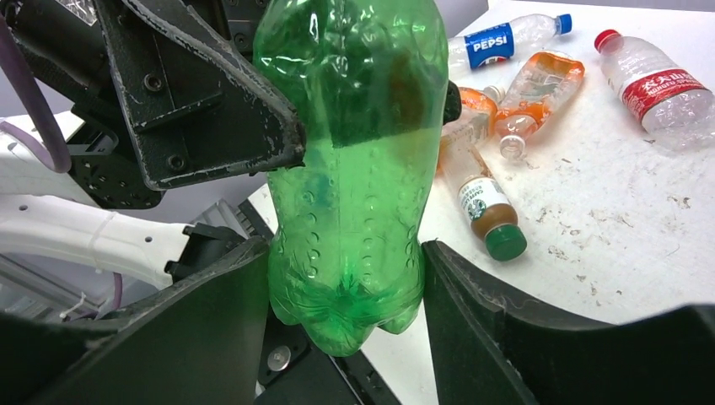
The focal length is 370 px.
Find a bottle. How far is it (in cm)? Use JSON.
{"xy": [353, 63], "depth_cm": 9.3}
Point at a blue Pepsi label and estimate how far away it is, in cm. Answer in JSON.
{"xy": [490, 42], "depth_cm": 62.2}
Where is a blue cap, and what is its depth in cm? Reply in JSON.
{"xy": [564, 18], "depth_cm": 60.1}
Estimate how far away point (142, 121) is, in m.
0.127
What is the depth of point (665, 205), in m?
0.379
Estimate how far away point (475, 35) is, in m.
0.636
